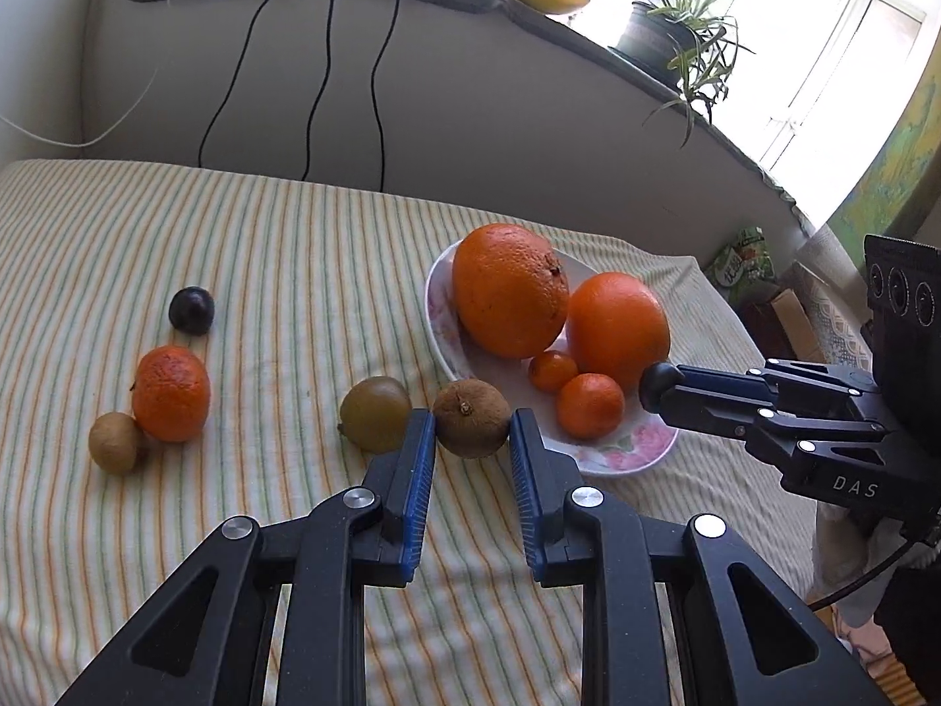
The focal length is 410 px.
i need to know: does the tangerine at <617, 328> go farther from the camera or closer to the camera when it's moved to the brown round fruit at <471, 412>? closer
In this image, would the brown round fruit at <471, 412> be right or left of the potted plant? left
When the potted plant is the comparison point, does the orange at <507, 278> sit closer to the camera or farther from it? closer
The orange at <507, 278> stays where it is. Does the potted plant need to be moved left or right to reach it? left
